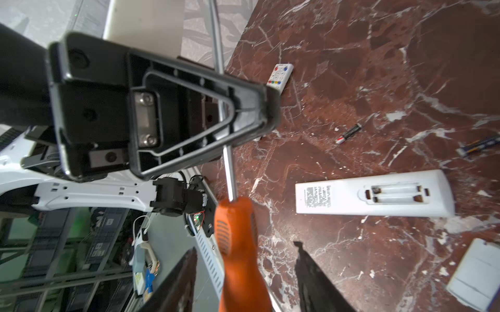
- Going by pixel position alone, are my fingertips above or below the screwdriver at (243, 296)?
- above
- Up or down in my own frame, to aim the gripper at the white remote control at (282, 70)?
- up
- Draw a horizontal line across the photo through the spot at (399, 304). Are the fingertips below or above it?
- above
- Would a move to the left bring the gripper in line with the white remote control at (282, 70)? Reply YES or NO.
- NO
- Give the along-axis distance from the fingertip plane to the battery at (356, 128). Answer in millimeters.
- 203 mm
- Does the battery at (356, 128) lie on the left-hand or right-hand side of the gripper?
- right
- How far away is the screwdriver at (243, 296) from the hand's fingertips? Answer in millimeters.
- 16 mm
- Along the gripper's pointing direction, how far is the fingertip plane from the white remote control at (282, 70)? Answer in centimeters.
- 38.9 cm
